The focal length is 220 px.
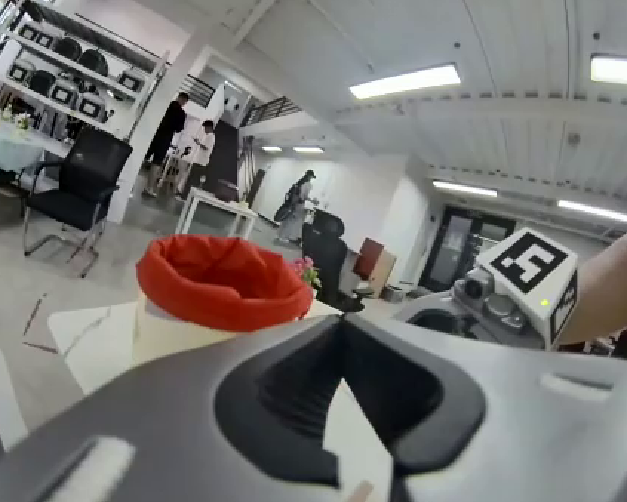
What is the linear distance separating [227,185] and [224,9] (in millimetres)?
2244

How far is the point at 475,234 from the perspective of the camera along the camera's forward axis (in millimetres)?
4313

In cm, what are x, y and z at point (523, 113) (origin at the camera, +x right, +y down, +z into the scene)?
(200.3, -122.6, 132.0)

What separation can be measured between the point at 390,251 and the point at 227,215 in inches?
119.76

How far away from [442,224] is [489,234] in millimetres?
1136

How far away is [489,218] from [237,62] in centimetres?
570.1

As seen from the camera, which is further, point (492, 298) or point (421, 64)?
point (421, 64)

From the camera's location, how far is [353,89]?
77.49 inches

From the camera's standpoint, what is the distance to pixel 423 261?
5.077 meters

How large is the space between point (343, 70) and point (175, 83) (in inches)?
85.67

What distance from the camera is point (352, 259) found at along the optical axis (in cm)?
396.6

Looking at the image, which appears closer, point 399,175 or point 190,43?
point 190,43

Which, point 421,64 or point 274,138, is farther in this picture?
point 274,138

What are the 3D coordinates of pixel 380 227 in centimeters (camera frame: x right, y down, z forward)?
(119.7, -40.8, 389.7)

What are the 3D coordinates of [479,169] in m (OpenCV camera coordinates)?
(2.958, -1.356, 3.174)

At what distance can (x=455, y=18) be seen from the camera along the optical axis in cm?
93.4

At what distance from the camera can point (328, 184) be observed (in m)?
4.888

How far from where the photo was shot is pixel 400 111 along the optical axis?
8.004ft

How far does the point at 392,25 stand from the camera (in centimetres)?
129.4

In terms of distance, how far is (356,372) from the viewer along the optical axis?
0.317ft

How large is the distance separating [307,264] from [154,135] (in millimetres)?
3559

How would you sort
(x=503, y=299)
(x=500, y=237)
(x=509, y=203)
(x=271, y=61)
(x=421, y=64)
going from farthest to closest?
1. (x=500, y=237)
2. (x=509, y=203)
3. (x=271, y=61)
4. (x=421, y=64)
5. (x=503, y=299)

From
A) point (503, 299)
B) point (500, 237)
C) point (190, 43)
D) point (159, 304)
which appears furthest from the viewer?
point (500, 237)
